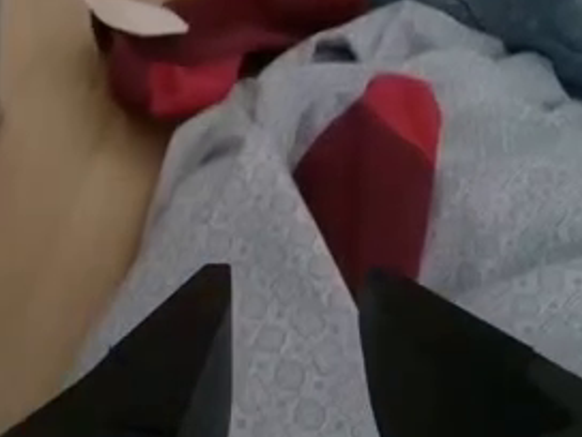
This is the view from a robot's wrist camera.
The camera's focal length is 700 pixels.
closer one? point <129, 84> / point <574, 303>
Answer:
Point <574, 303>.
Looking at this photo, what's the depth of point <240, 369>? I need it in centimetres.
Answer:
17.8 centimeters.
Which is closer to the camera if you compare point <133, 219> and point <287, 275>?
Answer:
Point <287, 275>.
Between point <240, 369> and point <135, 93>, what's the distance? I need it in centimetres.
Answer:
16.3 centimeters.
